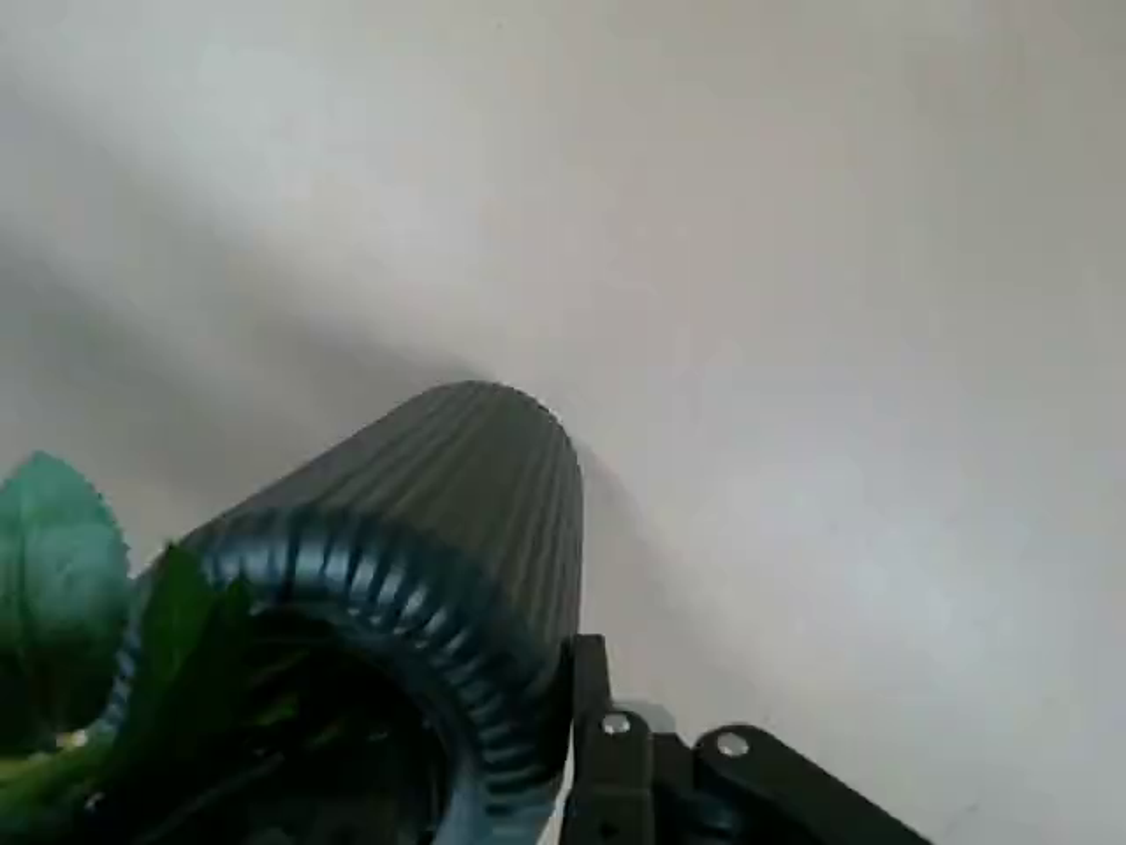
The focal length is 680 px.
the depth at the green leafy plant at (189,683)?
Approx. 98 millimeters
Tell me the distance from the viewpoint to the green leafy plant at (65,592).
Approx. 97 millimeters
